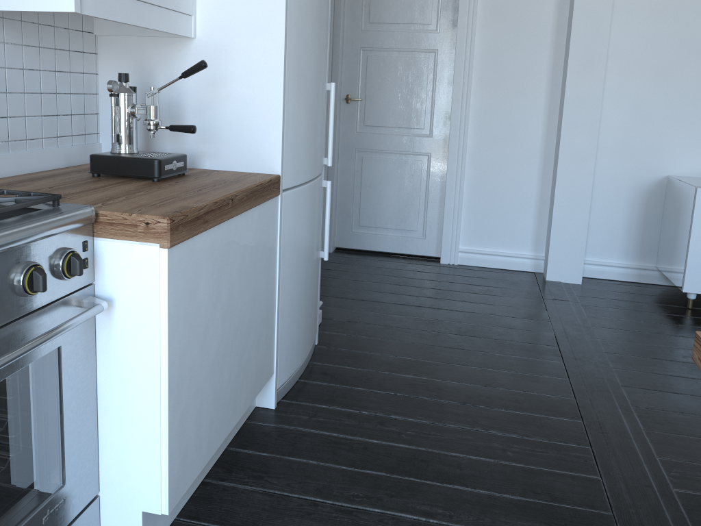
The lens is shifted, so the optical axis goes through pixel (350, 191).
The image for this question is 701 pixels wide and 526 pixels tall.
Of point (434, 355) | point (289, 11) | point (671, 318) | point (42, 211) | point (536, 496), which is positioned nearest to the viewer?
point (42, 211)

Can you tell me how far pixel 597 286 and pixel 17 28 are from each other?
3539 mm

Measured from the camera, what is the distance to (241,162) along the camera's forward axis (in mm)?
2117

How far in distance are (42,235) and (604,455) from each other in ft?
6.15

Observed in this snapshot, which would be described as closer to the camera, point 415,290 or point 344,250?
point 415,290

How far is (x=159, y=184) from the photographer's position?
177 cm

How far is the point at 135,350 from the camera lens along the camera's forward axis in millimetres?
1402

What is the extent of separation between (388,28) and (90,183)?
2.91m

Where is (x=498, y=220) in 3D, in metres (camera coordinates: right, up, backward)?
(1.03, -0.20, -4.19)

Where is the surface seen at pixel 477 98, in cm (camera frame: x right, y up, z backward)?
(86, 63, -411)

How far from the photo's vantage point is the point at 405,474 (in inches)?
74.2

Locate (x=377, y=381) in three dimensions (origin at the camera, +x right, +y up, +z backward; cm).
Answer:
(11, -78, -249)

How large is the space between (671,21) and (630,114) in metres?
0.61

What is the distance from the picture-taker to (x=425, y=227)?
436cm

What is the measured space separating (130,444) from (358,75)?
3.25m

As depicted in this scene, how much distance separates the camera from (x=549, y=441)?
2.11m

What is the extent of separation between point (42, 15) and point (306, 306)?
1.42 meters

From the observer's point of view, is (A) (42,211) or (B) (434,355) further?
(B) (434,355)

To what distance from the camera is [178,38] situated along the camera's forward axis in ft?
6.88

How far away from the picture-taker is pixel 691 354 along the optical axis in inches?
115

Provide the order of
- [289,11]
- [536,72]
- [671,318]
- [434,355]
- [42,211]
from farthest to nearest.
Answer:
[536,72]
[671,318]
[434,355]
[289,11]
[42,211]

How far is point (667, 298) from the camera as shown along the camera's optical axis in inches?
148
